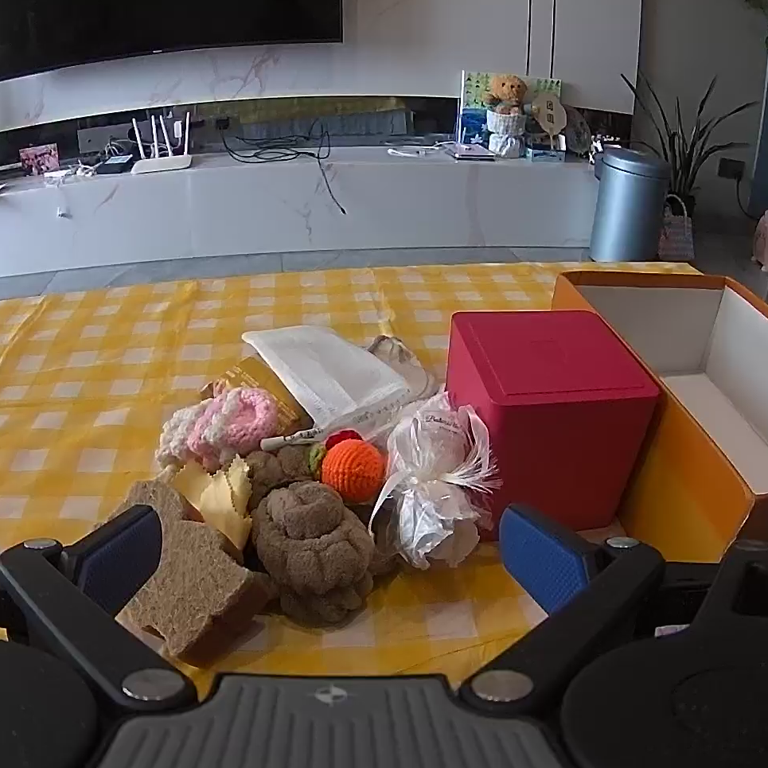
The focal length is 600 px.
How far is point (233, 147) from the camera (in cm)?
193.8
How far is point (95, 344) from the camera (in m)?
0.63
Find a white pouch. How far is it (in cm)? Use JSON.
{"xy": [328, 369], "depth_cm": 47.2}
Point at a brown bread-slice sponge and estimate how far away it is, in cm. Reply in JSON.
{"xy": [192, 588], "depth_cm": 31.3}
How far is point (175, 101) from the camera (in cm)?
186.3
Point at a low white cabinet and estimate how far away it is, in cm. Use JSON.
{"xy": [208, 198], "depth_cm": 181.1}
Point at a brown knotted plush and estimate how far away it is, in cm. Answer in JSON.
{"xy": [316, 552], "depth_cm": 32.9}
